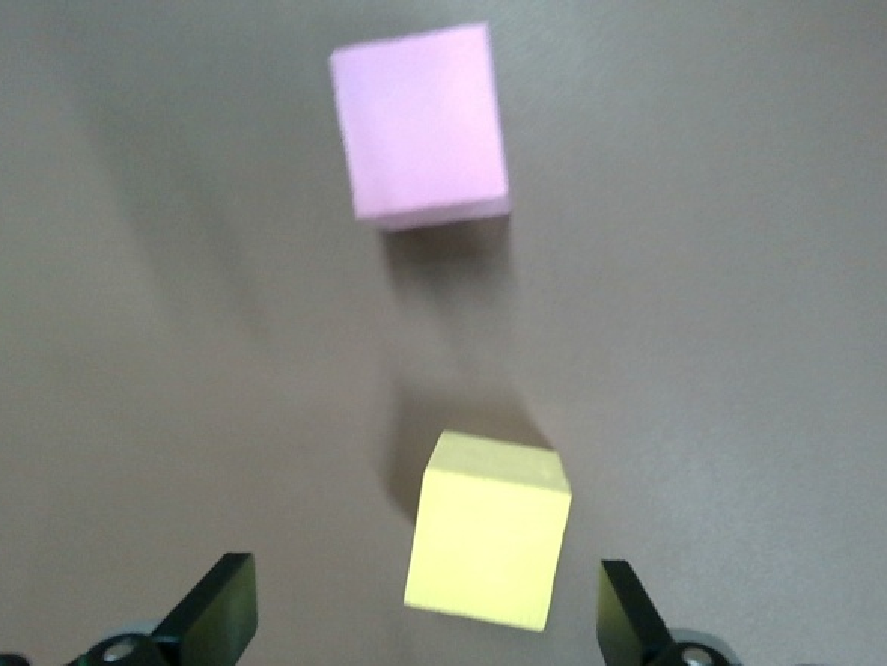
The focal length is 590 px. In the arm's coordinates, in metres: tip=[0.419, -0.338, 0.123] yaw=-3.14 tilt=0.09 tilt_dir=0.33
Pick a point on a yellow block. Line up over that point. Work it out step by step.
Yellow block: at (494, 501)
Going straight down, the gripper lands at: (452, 505)
Offset right in the image ~ 0.017 m
Offset up in the image ~ 0.002 m
Image right, in the arm's axes = (cos(yaw), sin(yaw)) = (cos(-3.14), sin(-3.14)) = (-1.000, -0.002)
Image up, in the arm's axes = (-sin(yaw), cos(yaw)) = (0.002, -1.000)
Move = offset right * image right + offset up * image up = 0.017 * (-1.000, -0.002) + 0.002 * (0.002, -1.000) = (-0.017, -0.002) m
New position = tip + move = (0.419, -0.338) + (-0.017, -0.002) = (0.402, -0.340) m
Length of the move = sqrt((-0.017)**2 + (-0.002)**2) = 0.017 m
Lined up already (within 0.02 m)? 0.017 < 0.02, so yes
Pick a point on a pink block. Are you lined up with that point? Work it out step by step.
Pink block: at (417, 106)
Going straight down, the gripper lands at: (452, 505)
Offset right in the image ~ -0.011 m
Offset up in the image ~ 0.153 m
Image right, in the arm's axes = (cos(yaw), sin(yaw)) = (cos(-3.14), sin(-3.14)) = (-1.000, -0.002)
Image up, in the arm's axes = (-sin(yaw), cos(yaw)) = (0.002, -1.000)
Move = offset right * image right + offset up * image up = -0.011 * (-1.000, -0.002) + 0.153 * (0.002, -1.000) = (0.011, -0.153) m
New position = tip + move = (0.419, -0.338) + (0.011, -0.153) = (0.430, -0.491) m
Length of the move = sqrt(0.011**2 + (-0.153)**2) = 0.153 m
Lined up (within 0.02 m)? 0.153 >= 0.02, so no
